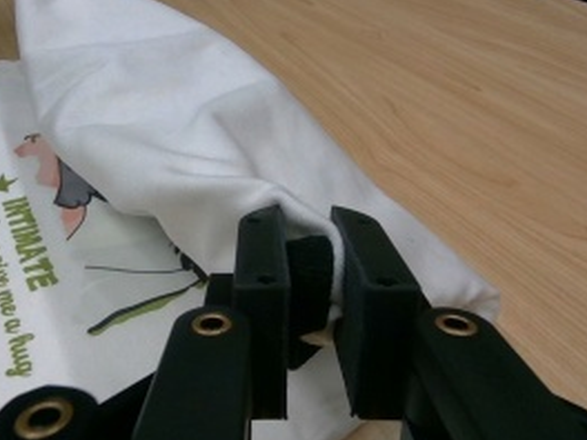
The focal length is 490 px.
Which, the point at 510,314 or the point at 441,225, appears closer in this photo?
the point at 510,314

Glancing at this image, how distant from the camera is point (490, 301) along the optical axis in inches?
6.53

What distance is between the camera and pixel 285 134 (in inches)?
6.62

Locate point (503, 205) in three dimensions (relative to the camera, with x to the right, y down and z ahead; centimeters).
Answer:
(9.9, -0.7, 23.6)

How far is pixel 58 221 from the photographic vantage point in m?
0.22

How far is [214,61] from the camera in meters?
0.19

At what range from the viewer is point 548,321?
0.619 ft

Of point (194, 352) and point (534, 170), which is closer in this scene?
point (194, 352)

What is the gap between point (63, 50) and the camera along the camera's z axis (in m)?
0.20

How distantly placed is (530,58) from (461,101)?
0.08 m

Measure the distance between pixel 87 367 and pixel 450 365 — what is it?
0.14 metres

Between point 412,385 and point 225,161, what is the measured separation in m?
0.08

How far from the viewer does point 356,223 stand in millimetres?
101

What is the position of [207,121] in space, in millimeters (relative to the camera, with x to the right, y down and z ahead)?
(-29, -33, 159)

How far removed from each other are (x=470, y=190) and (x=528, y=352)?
0.09 m

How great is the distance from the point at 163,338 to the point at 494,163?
0.19 meters

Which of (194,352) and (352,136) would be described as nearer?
(194,352)

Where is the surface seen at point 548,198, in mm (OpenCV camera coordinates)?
(121, -10, 240)

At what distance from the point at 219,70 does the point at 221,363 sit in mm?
151

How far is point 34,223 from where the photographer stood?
0.707 ft

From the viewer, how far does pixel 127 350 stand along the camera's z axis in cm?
17.0

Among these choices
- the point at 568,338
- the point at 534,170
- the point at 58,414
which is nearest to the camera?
the point at 58,414

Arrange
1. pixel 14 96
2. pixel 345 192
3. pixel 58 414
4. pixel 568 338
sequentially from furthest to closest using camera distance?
pixel 14 96
pixel 568 338
pixel 345 192
pixel 58 414
